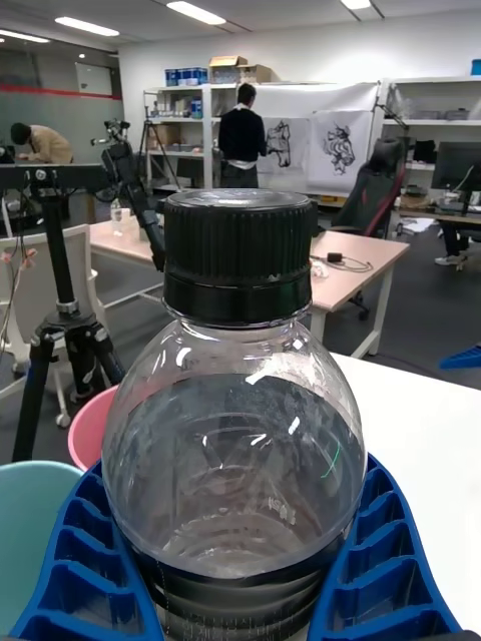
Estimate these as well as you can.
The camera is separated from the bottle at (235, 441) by 11.1 centimeters.
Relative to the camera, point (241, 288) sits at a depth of 10.6 centimeters.
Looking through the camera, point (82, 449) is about 40.7 centimeters away.
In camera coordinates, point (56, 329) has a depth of 81.5 centimeters.
